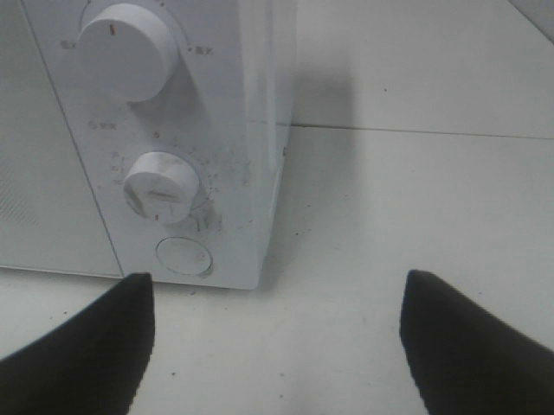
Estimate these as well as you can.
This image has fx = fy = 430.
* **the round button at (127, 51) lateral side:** left
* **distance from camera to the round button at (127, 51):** 0.173 metres
